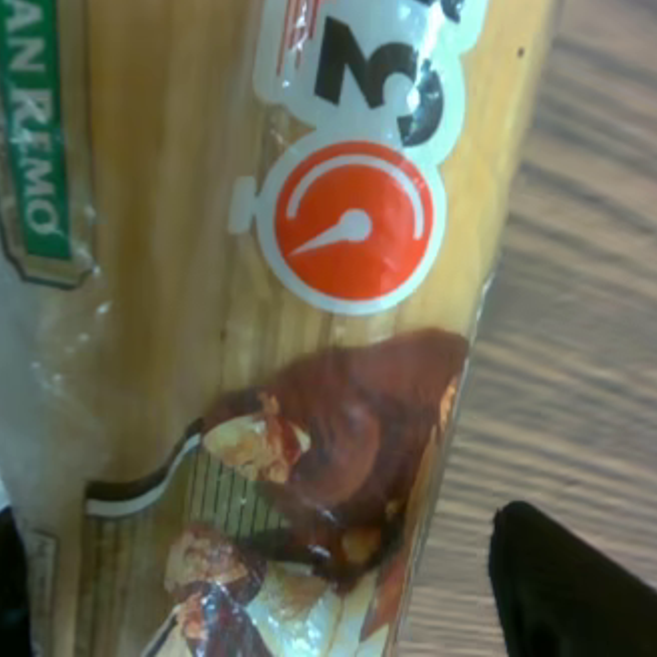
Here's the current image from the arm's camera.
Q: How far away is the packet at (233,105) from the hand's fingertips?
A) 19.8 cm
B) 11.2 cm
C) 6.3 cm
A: C)
